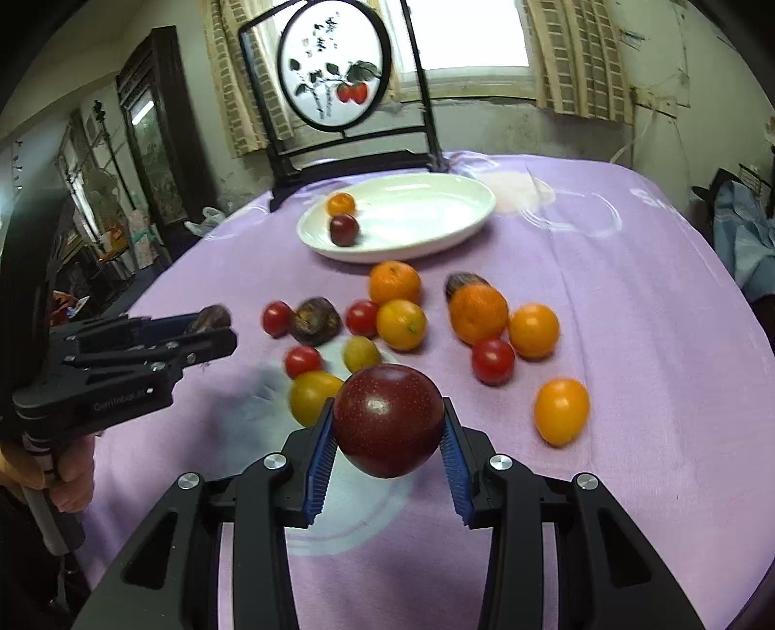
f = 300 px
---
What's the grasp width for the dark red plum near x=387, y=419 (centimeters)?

3.8

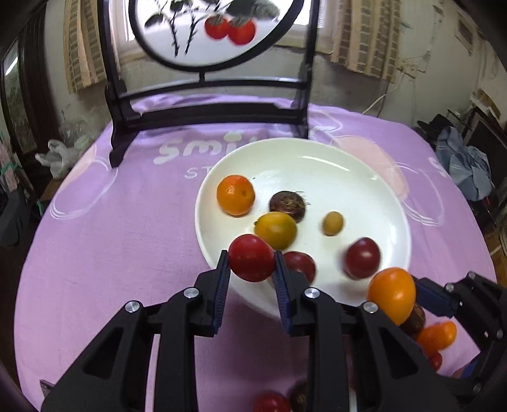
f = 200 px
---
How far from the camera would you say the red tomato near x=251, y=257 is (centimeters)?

10.4

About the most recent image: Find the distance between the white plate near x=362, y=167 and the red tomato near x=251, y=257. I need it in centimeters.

24.2

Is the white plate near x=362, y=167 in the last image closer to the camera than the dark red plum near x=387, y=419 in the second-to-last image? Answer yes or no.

No

